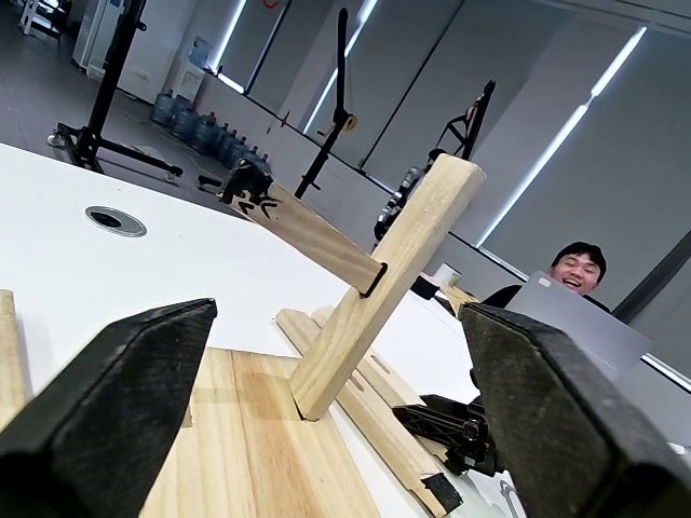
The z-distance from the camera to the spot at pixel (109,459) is 5.4 cm.
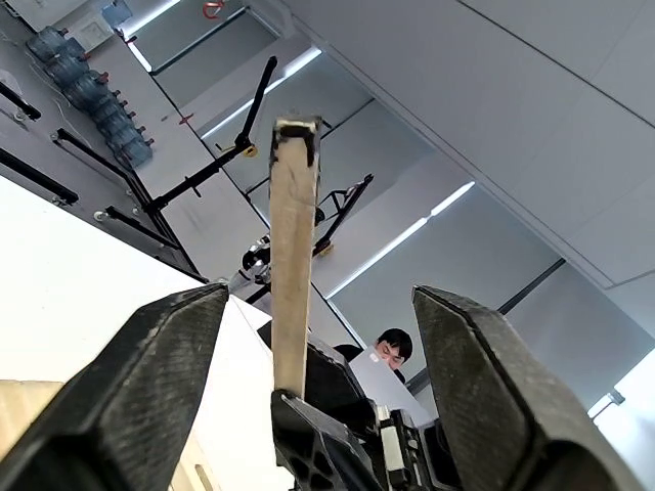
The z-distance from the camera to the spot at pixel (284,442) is 12.5 cm.
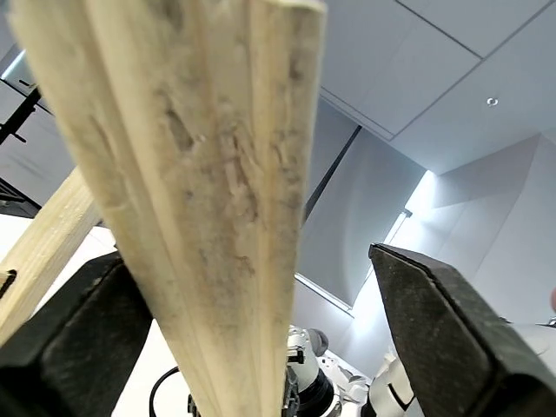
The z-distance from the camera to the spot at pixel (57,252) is 19.9 cm.
